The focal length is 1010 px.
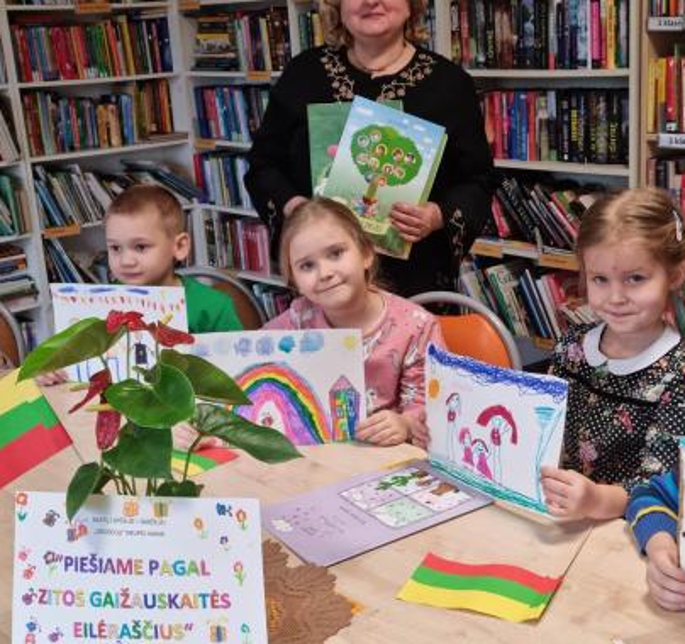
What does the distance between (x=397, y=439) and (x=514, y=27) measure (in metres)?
2.31

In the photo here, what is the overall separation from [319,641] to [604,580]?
1.19 ft

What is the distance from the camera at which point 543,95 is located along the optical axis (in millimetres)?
3559

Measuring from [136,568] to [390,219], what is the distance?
1.32 metres

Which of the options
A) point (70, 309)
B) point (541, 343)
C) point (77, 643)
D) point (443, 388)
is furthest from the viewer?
point (541, 343)

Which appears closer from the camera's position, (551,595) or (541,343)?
(551,595)

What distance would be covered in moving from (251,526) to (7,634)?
0.39 meters

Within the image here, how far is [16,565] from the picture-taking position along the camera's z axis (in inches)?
43.2

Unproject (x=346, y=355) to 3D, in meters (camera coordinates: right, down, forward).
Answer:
(0.01, 0.06, 1.70)

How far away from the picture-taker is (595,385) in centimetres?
173

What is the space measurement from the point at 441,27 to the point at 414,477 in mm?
2549

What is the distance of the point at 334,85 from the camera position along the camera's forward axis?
2.45 m

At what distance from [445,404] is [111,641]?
628 mm

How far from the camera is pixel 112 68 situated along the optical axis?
475cm

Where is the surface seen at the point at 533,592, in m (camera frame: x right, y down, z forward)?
(0.23, 0.32, 1.22)

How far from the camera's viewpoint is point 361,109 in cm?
219

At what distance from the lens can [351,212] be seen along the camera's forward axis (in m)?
2.16

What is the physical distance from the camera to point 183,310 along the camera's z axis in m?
1.89

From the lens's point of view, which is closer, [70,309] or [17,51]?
[70,309]

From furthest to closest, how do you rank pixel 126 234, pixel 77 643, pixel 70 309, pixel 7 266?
pixel 7 266, pixel 126 234, pixel 70 309, pixel 77 643

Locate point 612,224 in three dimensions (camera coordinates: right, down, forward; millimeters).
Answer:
(454, -164, 1681)

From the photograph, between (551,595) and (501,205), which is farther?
(501,205)

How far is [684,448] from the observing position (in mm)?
1120
